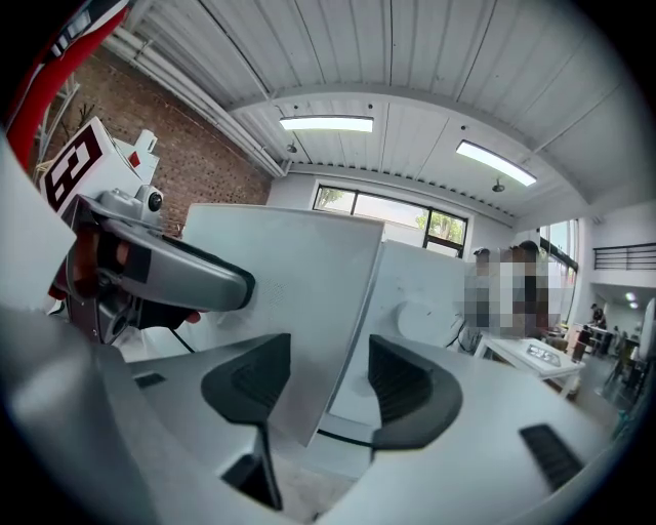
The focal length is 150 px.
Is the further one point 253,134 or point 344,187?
point 344,187

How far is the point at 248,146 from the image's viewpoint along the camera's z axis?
2195mm

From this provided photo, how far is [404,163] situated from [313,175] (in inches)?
77.15

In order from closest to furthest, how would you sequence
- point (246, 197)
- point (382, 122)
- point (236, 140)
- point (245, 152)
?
1. point (382, 122)
2. point (236, 140)
3. point (245, 152)
4. point (246, 197)

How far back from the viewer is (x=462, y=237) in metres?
2.78

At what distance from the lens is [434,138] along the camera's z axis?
5.116ft

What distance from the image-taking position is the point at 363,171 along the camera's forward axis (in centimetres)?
291.9

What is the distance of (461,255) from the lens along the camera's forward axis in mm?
2762

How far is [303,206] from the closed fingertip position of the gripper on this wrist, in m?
3.49

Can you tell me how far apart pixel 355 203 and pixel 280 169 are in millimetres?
1816

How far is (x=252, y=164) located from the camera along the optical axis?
2.73 meters

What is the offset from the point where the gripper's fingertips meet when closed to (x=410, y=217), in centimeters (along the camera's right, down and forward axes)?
(177.6, -94.6, 295.1)

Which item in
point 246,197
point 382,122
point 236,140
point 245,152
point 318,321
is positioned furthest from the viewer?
point 246,197

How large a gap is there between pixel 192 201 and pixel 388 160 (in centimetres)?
332.5

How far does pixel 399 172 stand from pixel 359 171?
0.81m

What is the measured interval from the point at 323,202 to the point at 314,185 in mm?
447

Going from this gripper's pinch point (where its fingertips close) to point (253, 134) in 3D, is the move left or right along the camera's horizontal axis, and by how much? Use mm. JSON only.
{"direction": "left", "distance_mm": 1410}

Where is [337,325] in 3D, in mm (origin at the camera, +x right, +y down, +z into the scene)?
(6, 42, 92)

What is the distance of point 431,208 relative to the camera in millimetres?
2948

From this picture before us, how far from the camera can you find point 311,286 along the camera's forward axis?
0.322 feet

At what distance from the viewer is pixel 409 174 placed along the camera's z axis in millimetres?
2600

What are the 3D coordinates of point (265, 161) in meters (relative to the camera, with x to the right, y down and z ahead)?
(-1.255, -1.959, 2.676)

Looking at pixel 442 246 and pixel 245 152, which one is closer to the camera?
pixel 245 152

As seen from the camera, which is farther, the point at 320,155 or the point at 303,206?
the point at 303,206

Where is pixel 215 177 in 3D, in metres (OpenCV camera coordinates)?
(-1.897, -1.367, 2.084)

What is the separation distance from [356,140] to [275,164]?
5.650ft
